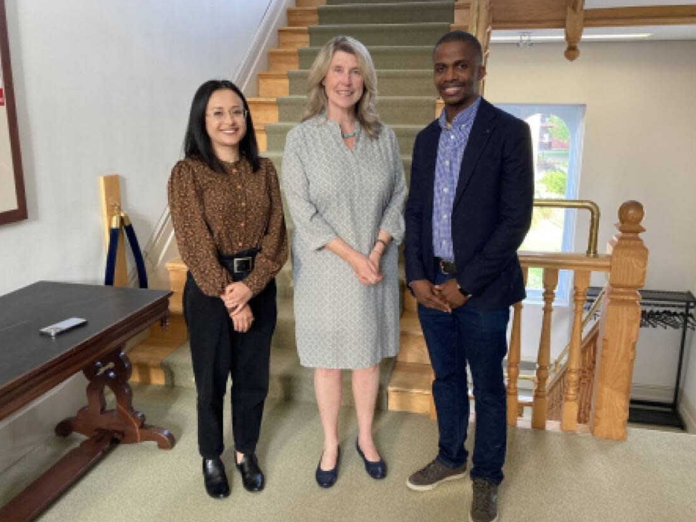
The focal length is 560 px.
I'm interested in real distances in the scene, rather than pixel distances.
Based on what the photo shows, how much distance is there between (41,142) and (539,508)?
221 centimetres

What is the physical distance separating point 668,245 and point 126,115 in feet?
18.7

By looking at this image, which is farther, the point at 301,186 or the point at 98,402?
the point at 98,402

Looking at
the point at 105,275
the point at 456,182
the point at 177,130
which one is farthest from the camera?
the point at 177,130

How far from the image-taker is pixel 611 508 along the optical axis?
1835 mm

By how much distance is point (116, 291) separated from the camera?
2082 mm

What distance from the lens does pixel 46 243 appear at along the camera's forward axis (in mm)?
2169

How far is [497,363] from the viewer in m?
1.71

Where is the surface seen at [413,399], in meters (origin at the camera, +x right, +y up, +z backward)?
(0.29, -0.60, -2.43)

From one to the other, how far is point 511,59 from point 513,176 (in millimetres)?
5065

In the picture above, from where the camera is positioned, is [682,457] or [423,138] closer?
[423,138]

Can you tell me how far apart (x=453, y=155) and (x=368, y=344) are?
26.2 inches

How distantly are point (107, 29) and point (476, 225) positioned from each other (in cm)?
185

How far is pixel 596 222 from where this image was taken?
6.76 feet

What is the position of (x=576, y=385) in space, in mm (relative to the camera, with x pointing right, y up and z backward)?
(931, -507, -2262)

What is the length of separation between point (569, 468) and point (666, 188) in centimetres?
490

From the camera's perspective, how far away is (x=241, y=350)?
188 centimetres

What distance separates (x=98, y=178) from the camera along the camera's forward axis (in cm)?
243

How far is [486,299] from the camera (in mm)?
1634

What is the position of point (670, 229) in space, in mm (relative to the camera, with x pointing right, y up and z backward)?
(3501, 347, -5988)

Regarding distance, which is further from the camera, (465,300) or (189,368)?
(189,368)

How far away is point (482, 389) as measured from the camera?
68.7 inches

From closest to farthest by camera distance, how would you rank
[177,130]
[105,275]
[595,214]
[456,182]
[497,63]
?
[456,182]
[595,214]
[105,275]
[177,130]
[497,63]
